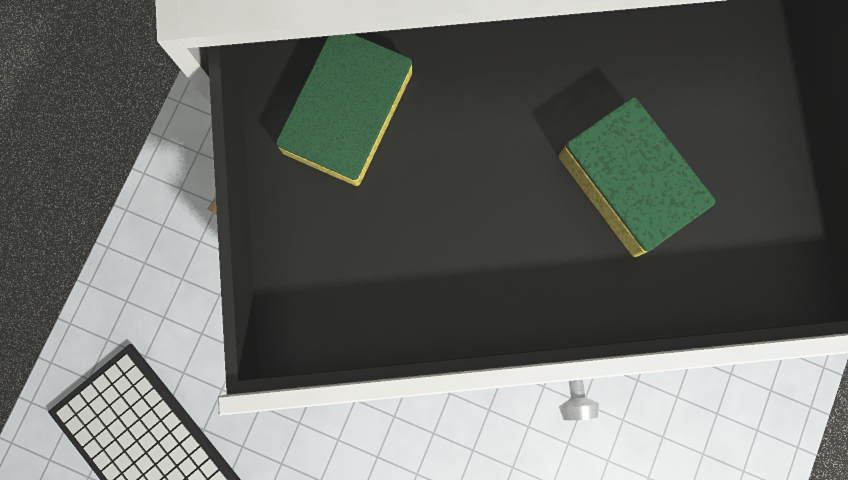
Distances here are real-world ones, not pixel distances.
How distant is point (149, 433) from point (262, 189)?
19.82 inches

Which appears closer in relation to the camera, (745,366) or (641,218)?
(641,218)

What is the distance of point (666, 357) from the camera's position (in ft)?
1.531

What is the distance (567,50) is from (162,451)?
69.1cm

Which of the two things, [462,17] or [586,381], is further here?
[586,381]

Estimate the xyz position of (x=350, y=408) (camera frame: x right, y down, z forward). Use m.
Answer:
(-0.095, 0.217, 0.938)

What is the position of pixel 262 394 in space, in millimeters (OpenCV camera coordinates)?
(-102, 98, 462)

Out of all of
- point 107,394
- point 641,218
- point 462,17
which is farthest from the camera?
point 107,394

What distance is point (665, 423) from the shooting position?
3.077ft

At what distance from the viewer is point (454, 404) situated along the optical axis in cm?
94.0

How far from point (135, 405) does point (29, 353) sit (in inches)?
33.13

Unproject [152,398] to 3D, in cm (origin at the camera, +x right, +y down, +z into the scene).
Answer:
(-34.3, 20.0, 92.2)

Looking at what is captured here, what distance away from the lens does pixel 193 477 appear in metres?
0.908

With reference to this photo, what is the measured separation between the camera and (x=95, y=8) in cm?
172.1

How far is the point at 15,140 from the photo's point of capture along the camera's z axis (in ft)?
5.480

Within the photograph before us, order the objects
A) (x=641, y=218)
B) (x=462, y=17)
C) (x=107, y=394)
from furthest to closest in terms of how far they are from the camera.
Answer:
(x=107, y=394) > (x=641, y=218) > (x=462, y=17)

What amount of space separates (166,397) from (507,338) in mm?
558

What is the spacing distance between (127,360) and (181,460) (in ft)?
0.473

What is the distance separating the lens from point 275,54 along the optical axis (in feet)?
1.899

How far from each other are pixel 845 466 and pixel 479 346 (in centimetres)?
140.3

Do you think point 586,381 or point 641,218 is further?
point 586,381

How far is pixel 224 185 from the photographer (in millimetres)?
497

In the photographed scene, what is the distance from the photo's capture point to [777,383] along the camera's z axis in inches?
37.27
